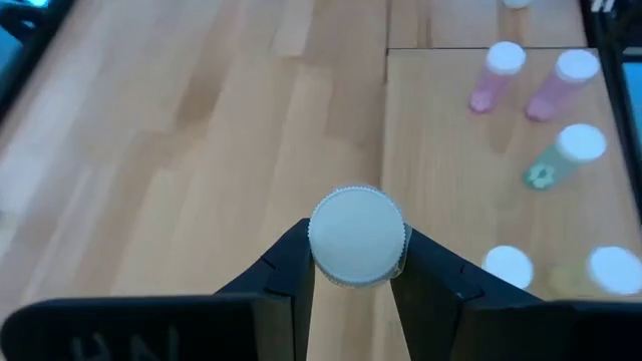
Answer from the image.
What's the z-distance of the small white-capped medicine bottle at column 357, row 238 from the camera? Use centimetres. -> 9.0 cm
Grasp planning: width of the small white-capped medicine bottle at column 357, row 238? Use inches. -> 1.1 in
